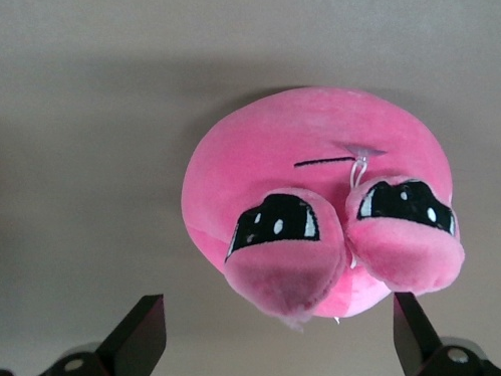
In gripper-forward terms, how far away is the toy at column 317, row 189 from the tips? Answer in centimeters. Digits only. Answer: 4.7
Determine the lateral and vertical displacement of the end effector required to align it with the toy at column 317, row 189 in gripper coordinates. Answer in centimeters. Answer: 1.8 right, 3.8 up
